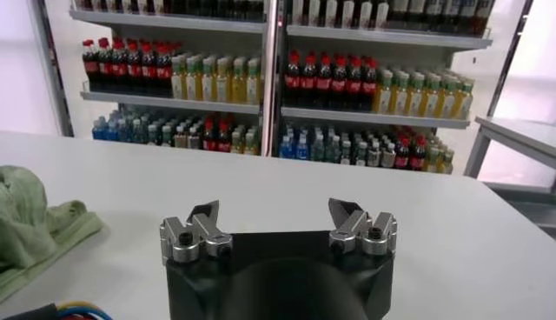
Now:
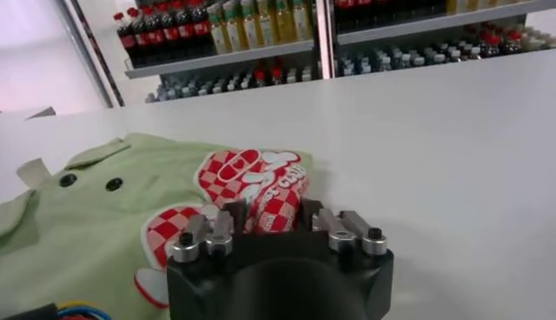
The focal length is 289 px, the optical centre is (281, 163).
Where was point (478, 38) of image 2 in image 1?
[396, 136]
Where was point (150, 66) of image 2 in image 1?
[108, 93]
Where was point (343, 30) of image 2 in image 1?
[286, 104]
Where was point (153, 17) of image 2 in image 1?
[121, 52]
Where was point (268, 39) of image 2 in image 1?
[220, 96]
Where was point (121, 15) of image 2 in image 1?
[91, 42]
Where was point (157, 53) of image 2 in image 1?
[117, 84]
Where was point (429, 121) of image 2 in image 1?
[261, 207]
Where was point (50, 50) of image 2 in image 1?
[12, 50]
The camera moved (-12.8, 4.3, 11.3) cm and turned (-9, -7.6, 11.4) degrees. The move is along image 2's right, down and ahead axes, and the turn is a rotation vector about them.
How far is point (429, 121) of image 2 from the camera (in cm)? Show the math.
Match in image 1: (261, 207)
Lens distortion: small
With the camera's turn undone = (261, 207) rotated by (9, 7.6, -11.4) degrees = (304, 161)
Shift in x = 304 - 429 = -125 px
Pixels from centre = 304 - 281 = 23 px
Depth = (focal length * move right - pixels from centre * move ahead) / shift = (289 * (-12.8) - 23 * 11.3) / (-125) = (-3699.2 - 259.9) / (-125) = -3959.1 / (-125) = 31.7 cm
